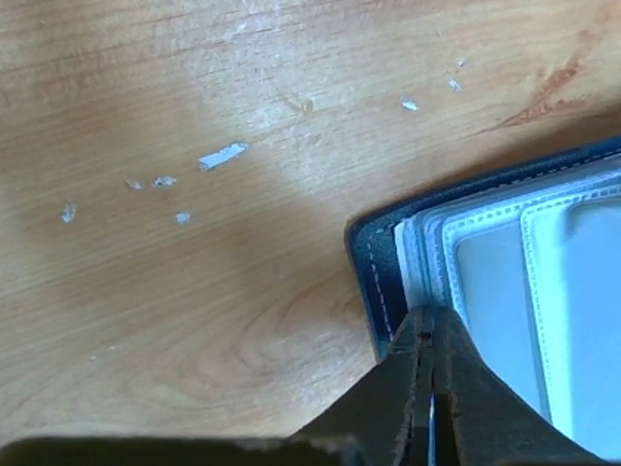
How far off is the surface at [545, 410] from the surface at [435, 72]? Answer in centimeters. 8.4 centimeters
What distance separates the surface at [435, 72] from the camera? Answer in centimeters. 12.7 centimeters
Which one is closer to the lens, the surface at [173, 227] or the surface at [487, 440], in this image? The surface at [487, 440]
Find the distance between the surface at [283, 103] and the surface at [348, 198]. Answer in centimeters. 2.4 centimeters
